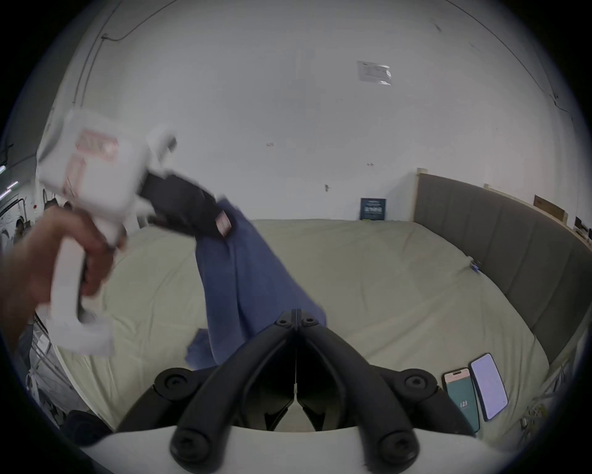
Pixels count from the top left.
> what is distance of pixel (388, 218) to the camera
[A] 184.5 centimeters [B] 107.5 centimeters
B
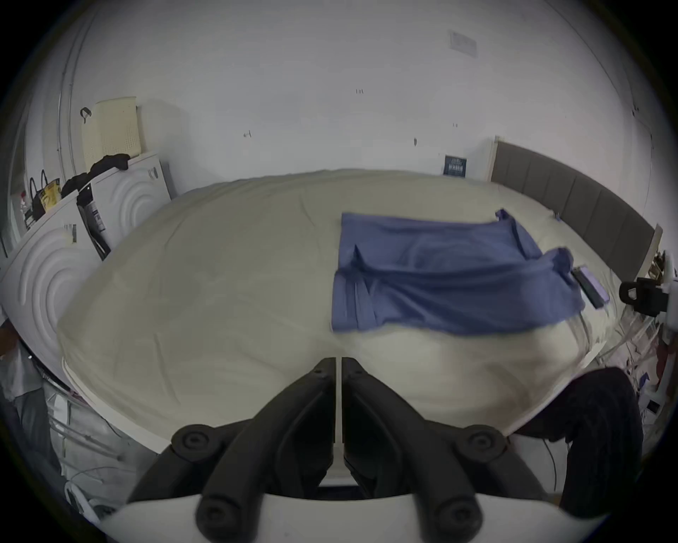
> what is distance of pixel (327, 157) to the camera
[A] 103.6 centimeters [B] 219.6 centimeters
A
